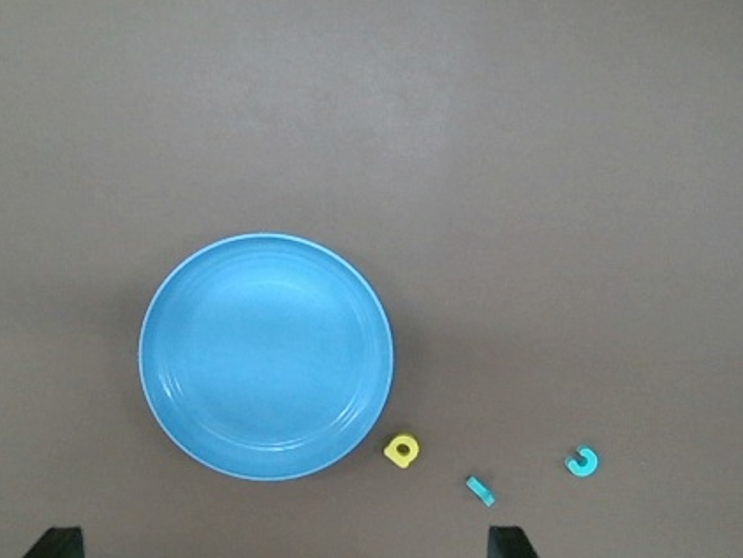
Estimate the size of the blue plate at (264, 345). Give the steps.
True size ≈ 19.7 cm
Opposite edges: (138, 357), (391, 357)
Size in the image = 391 - 138 = 253 px
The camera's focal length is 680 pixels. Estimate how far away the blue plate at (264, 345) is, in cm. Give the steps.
Distance from the camera = focal length × true size / size in the image = 680 × 19.7 / 253 = 52.9 cm
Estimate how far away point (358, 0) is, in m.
0.516
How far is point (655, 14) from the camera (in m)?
0.522
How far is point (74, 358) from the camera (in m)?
0.554
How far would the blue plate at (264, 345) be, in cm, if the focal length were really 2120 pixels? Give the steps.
Distance from the camera = focal length × true size / size in the image = 2120 × 19.7 / 253 = 165.1 cm
